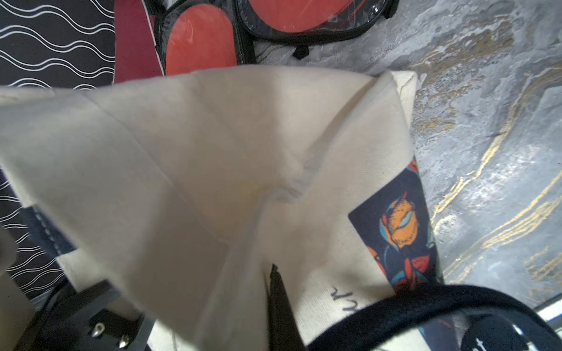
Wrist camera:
Estimate the true distance between the spot at pixel column 67, row 301 and the spot at pixel column 264, row 43. [centimetres] Tell me briefly. Approximately 31.8 cm.
How far from the camera would you say the spot at pixel column 470, row 107 is (centimetres)? Answer in a sentence. It's 17.8 cm away.
what is distance of the spot at pixel column 264, row 43 to the camera
[centimetres] Tell me briefly. Around 26.9 cm.
What's the distance from my viewpoint to the spot at pixel column 233, row 16 (centimetres)? Tell me briefly. About 25.7 cm from the camera.
For this image, determine the depth of the spot at pixel column 449, row 89. [centimetres] Tell me briefly. 18.3 cm.
Distance of the spot at pixel column 111, row 44 from the lens (centimetres)? Answer in a sentence. It's 42.8 cm away.
Please report how much more distance separates the camera from the spot at pixel column 87, row 25 than from the spot at pixel column 67, row 301. [centimetres] Tell me briefly. About 23.6 cm further away.
